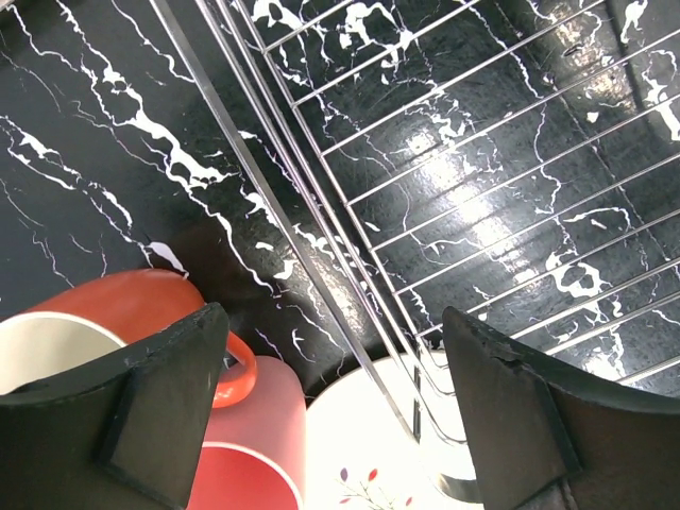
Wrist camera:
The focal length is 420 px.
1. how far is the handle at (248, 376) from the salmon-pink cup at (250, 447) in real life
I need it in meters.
0.034
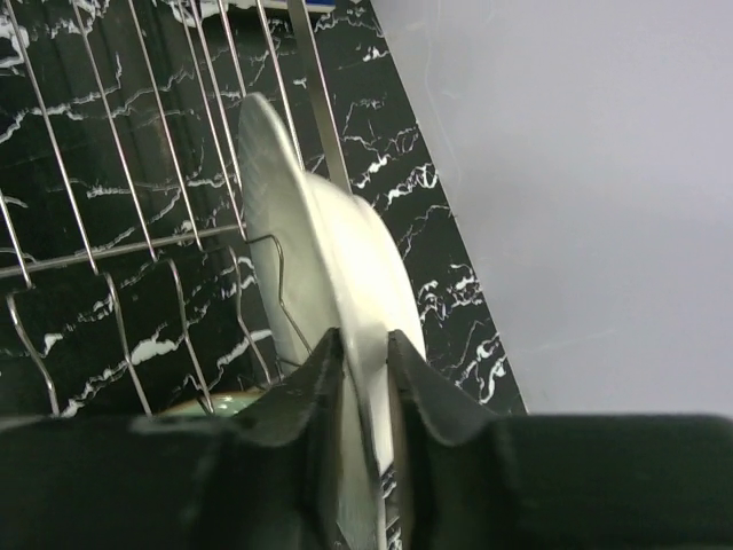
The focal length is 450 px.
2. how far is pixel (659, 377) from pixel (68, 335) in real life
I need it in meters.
0.515
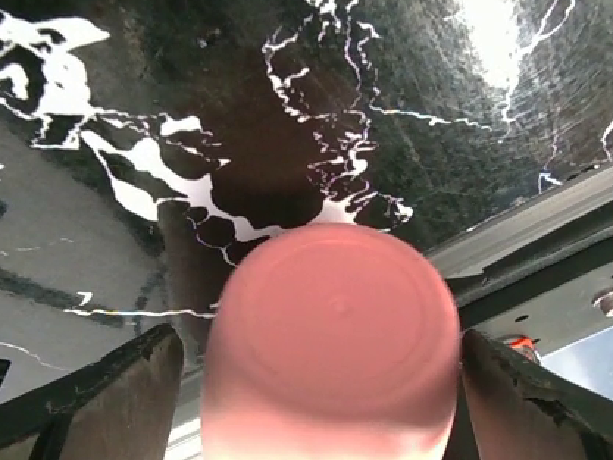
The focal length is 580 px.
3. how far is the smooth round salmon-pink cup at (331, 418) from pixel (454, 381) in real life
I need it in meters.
0.030
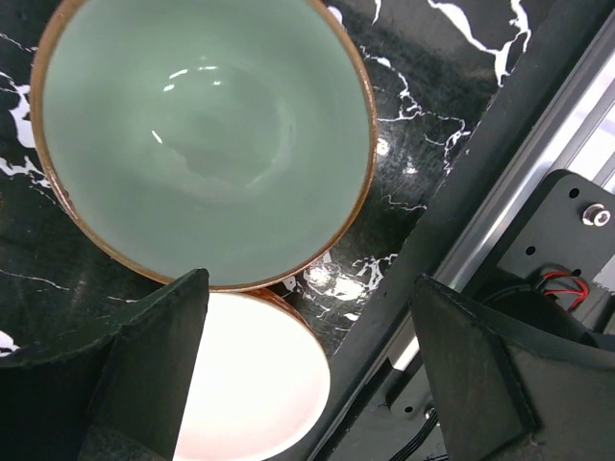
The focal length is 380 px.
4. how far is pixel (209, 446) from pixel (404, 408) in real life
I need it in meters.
0.138
